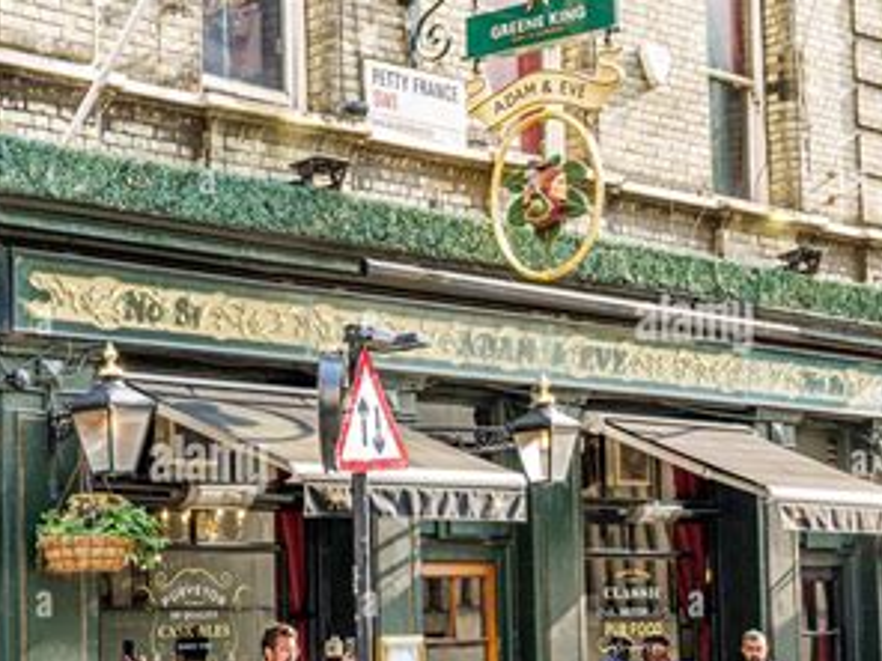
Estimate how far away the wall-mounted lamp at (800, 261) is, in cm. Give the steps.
Edges: (778, 258), (823, 258)
True size ≈ 36.2 cm
Size in pixels = 823 - 778 = 45 px
Focal length ≈ 2190 px
Depth = focal length · true size / size in pixels = 2190 · 36.2 / 45 = 1761.7 cm
